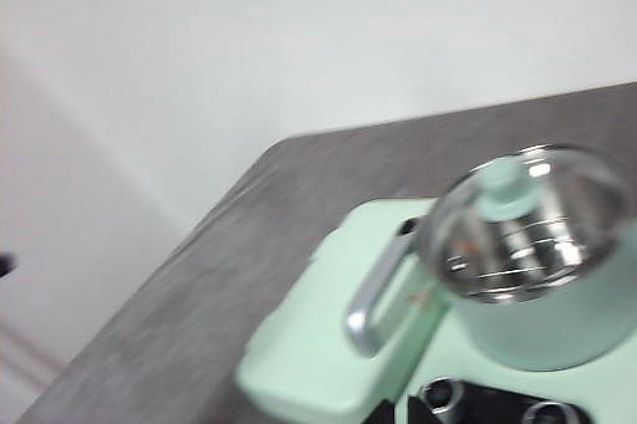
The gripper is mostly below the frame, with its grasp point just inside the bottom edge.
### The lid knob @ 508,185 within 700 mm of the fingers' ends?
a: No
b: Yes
b

